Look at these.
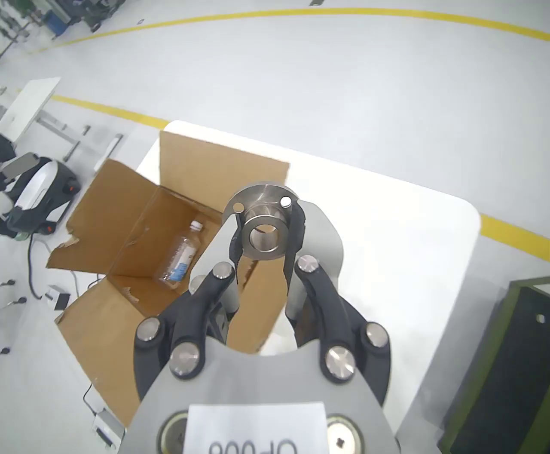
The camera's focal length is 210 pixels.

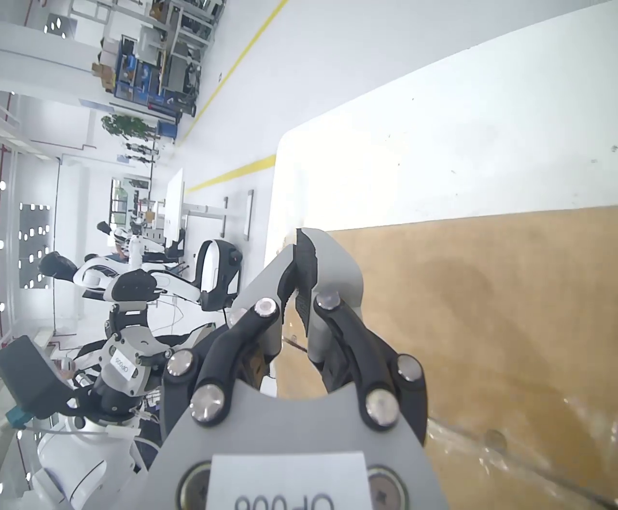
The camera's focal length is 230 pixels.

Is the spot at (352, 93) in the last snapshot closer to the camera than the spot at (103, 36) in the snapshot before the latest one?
yes
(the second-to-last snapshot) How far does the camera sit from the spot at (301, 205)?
116 mm
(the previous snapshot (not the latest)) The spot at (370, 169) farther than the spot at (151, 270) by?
595 mm
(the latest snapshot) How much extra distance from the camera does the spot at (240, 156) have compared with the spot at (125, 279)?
2199 mm
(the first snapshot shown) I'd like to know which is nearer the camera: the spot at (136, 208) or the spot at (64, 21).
the spot at (136, 208)
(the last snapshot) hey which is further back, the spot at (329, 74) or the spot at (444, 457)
the spot at (329, 74)
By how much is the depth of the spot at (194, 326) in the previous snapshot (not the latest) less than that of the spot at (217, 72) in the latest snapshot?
3285 mm
